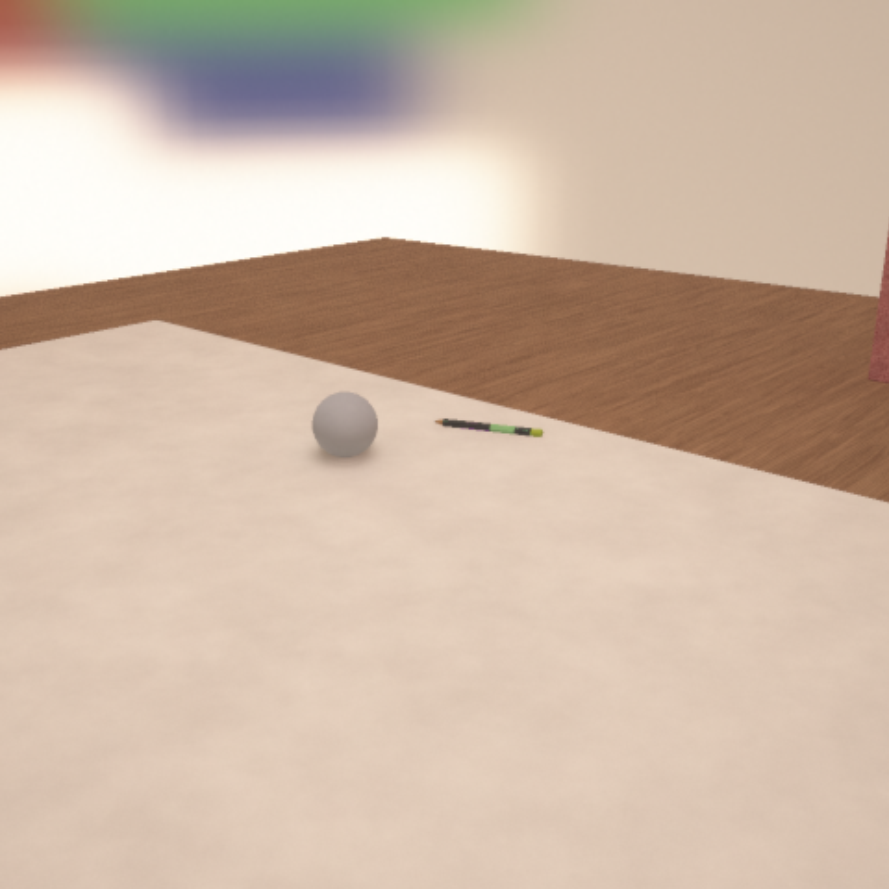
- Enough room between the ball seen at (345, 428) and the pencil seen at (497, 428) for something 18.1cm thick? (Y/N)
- N
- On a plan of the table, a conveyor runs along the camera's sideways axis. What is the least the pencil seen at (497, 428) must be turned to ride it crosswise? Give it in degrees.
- 70°
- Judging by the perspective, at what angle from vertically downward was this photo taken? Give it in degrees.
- 71°
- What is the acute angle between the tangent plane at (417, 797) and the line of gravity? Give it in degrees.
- 90°
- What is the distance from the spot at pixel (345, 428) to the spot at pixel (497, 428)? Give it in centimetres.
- 15.4cm
